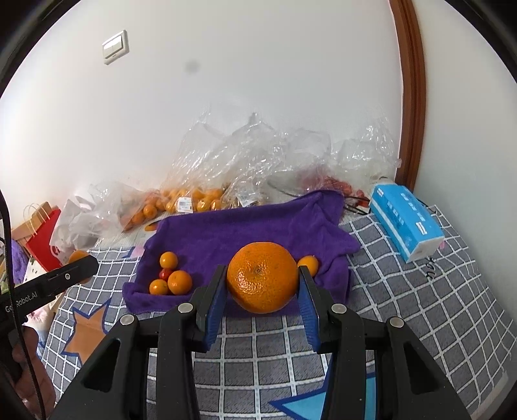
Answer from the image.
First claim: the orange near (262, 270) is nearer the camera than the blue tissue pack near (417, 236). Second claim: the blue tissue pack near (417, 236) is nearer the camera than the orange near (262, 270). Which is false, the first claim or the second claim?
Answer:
The second claim.
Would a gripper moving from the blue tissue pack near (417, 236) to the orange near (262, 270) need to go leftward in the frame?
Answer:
Yes.
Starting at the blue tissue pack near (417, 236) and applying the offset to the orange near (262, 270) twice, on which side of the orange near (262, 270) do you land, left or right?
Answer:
Left.
